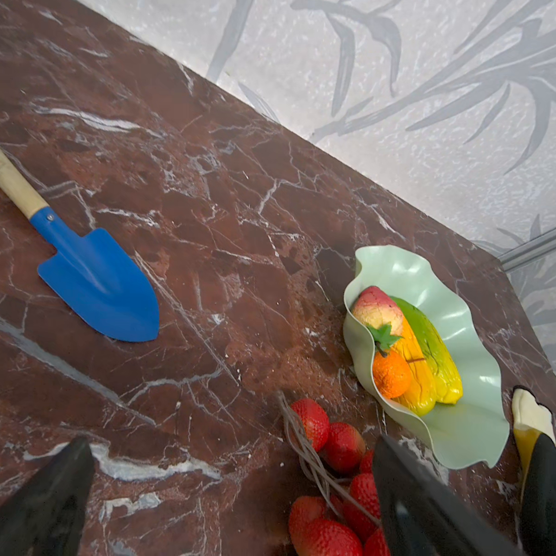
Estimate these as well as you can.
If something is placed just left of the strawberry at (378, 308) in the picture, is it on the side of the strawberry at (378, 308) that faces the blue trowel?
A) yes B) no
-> A
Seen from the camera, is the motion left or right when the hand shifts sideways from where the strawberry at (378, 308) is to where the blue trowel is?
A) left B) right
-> A
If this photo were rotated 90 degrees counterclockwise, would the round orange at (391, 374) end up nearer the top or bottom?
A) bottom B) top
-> B
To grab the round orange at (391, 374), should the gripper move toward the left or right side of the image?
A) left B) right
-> B
